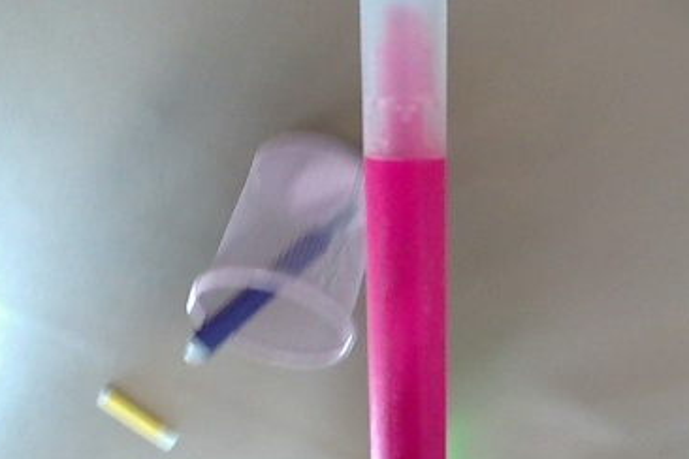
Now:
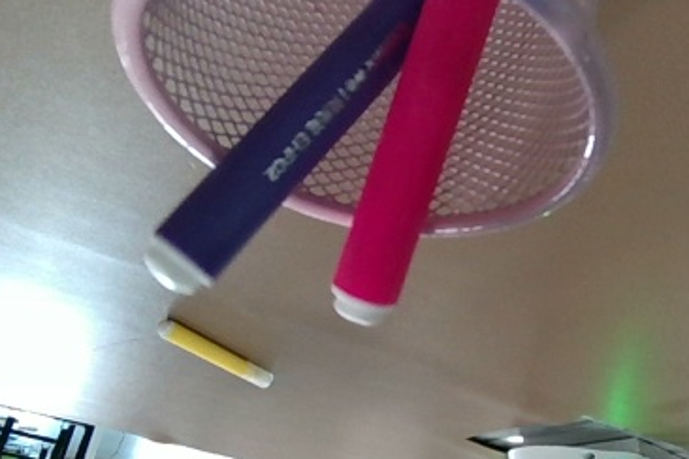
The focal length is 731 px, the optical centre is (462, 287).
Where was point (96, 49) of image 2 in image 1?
[130, 236]
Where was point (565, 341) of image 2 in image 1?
hidden
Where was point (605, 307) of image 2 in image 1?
hidden
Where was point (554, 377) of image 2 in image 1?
hidden
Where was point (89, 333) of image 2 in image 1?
[34, 395]
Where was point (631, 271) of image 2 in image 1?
hidden
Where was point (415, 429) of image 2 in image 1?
out of view
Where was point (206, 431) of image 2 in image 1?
out of view
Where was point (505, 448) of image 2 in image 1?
out of view
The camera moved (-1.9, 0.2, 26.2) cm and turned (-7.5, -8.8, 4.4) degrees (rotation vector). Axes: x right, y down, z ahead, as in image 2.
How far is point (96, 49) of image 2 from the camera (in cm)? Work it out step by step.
Same point in image 1: (130, 236)
Lens distortion: small
With the camera's turn undone = (130, 236) rotated by (7.5, 8.8, -4.4) degrees = (247, 165)
Disparity in x = 247 - 96 = 151 px
Pixels from centre = 247 - 462 = -215 px
Depth = (focal length * move right - pixels from centre * move ahead) / disparity = (731 * (-1.9) - (-215) * 26.2) / 151 = (-1388.9 - (-5633)) / 151 = 4244.1 / 151 = 28.1 cm
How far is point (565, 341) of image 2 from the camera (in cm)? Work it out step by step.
Same point in image 1: hidden, so can't triangulate
Depth by eye ≈ 48.1 cm
